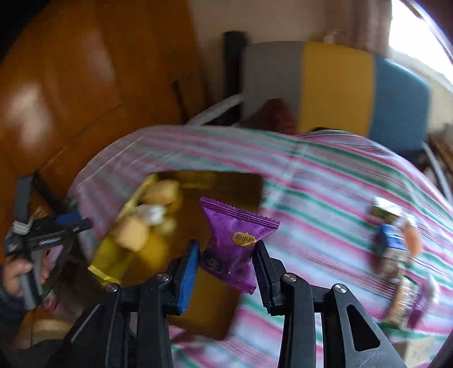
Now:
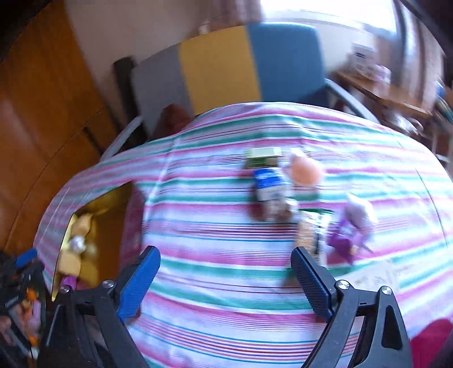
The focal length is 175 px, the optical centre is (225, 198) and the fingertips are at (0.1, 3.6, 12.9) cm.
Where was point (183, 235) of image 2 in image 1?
[309, 262]
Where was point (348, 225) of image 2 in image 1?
[424, 300]
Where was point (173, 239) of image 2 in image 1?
[298, 263]
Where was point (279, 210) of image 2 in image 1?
[392, 270]
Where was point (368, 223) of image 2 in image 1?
[433, 304]
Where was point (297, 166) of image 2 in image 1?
[409, 233]
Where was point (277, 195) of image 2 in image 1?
[395, 257]
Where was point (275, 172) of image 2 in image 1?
[398, 233]
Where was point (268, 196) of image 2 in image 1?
[390, 256]
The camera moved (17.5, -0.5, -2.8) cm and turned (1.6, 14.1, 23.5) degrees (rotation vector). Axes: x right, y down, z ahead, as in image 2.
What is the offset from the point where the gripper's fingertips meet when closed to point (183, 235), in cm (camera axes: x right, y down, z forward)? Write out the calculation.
Match in image 1: (309, 262)
Lens distortion: too large to triangulate
Depth ≈ 29.0 cm
Right of the camera ≈ -7.2 cm
Down from the camera ≈ 6.5 cm
From the fingertips = (right, down, depth) - fingertips = (-7.2, 6.5, 29.0) - (0.1, 3.6, 12.9) = (-7.3, 2.9, 16.1) cm
Would the fingertips close on that exact spot? no
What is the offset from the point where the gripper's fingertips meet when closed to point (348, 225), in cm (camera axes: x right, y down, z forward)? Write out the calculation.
Match in image 1: (424, 300)
Lens distortion: too large to triangulate
Depth ≈ 20.2 cm
Right of the camera ≈ 17.7 cm
Down from the camera ≈ 3.9 cm
From the fingertips = (right, down, depth) - fingertips = (17.7, 3.9, 20.2) - (0.1, 3.6, 12.9) = (17.6, 0.3, 7.3) cm
Would the fingertips close on that exact spot? no
